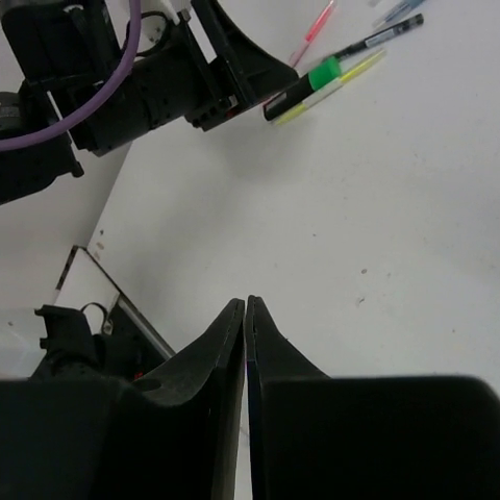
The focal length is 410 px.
Question: Is the separation between the pale blue pen at (388, 18) and the tool tip below 10 inches? Write 1 for yes and 0 for no.
Answer: 0

Question: Current distance from fingertips to the yellow highlighter at (378, 54) in inches? Number only.
Answer: 14.6

